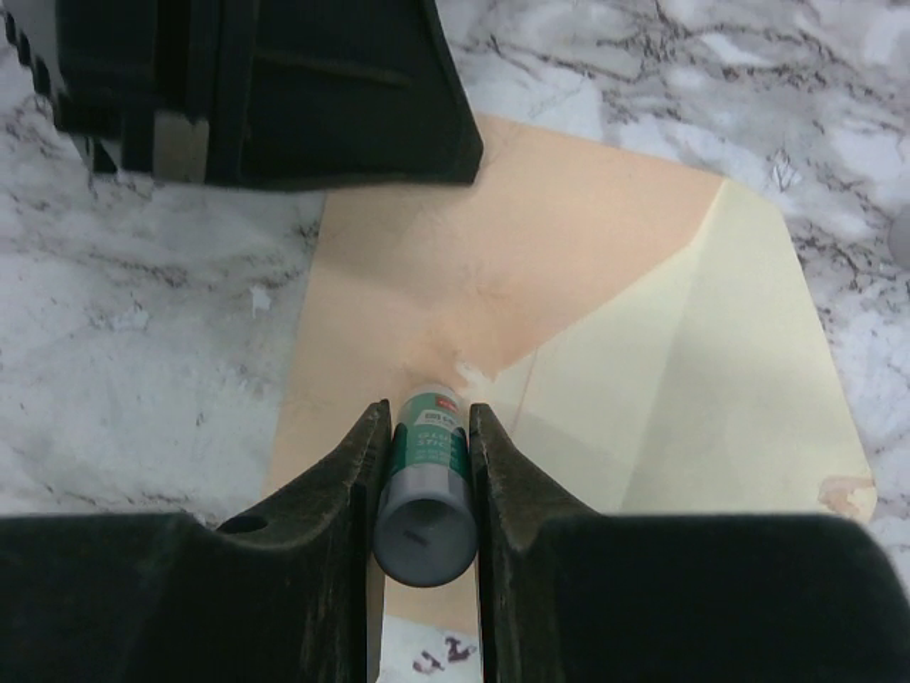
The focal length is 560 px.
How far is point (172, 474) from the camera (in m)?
0.181
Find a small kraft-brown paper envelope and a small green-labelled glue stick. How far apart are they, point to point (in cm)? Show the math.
Small kraft-brown paper envelope: at (569, 271), depth ≈ 16.8 cm
Small green-labelled glue stick: at (427, 477), depth ≈ 10.5 cm
Gap in the image plane ≈ 6.1 cm
Depth gap = 16.8 − 10.5 = 6.3 cm
Distance = √(gap in the image plane² + depth gap²) = √(6.1² + 6.3²) = 8.8 cm
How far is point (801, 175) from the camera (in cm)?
16.3
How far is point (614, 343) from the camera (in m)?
0.171
